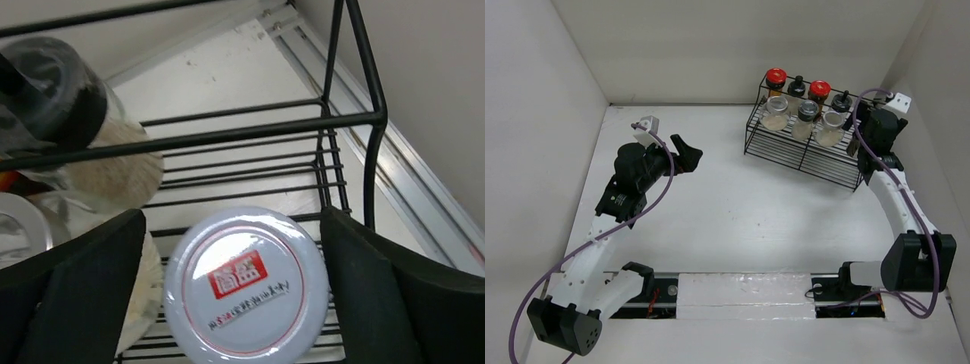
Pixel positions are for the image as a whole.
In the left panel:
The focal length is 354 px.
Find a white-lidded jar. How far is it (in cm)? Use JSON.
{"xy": [247, 290], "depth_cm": 12.1}
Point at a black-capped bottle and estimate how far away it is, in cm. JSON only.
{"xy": [38, 96], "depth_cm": 15.0}
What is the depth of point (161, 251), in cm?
37.5
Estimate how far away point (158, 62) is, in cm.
48.6
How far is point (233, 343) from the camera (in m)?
0.116
